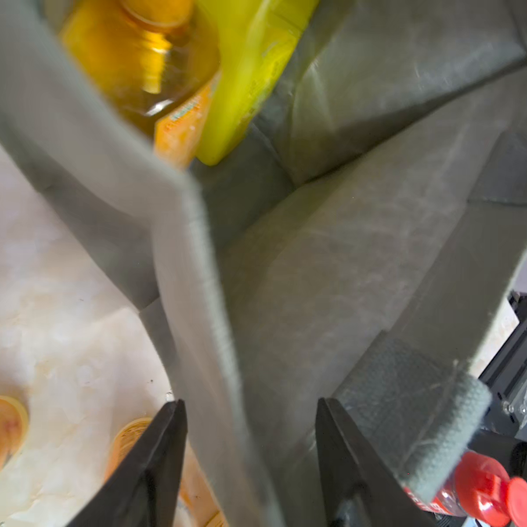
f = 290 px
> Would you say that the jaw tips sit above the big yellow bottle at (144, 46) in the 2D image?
no
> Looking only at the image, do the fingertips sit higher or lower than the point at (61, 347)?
lower
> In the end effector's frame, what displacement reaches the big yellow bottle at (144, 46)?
left by 5 cm, up by 11 cm, forward by 11 cm
